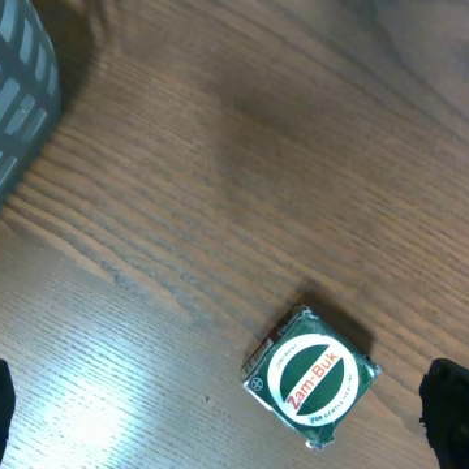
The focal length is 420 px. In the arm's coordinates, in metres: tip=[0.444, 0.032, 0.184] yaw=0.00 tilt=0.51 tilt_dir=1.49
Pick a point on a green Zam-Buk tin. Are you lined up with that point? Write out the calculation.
Green Zam-Buk tin: pixel (308, 375)
Where the gripper would land: (200, 299)
Gap right in the image ≈ 0.066 m
Gap up in the image ≈ -0.044 m
Image right, in the arm's axes = (cos(yaw), sin(yaw)) = (cos(0.00), sin(0.00)) = (1.000, 0.000)
Image up, in the arm's axes = (-sin(yaw), cos(yaw)) = (0.000, 1.000)
Move = gap right × image right + gap up × image up = 0.066 × (1.000, 0.000) + (-0.044) × (0.000, 1.000) = (0.066, -0.044) m
New position = tip + move = (0.444, 0.032) + (0.066, -0.044) = (0.510, -0.012) m
Distance to move = √(0.066² + (-0.044)²) = 0.079 m
Lined up (within 0.02 m)? 0.079 ≥ 0.02, so no
